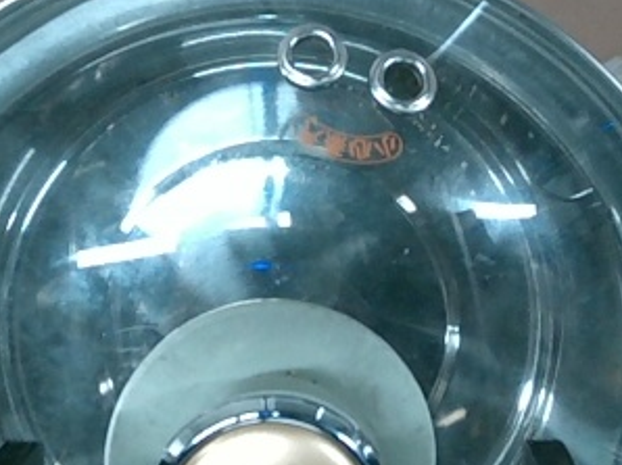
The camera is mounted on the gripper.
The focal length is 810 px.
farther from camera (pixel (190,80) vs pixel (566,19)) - pixel (566,19)
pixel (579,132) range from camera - 18.2 centimeters
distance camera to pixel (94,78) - 18.1 centimeters
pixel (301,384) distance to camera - 15.4 centimeters
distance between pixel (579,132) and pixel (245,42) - 7.9 centimeters
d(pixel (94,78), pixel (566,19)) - 22.0 centimeters
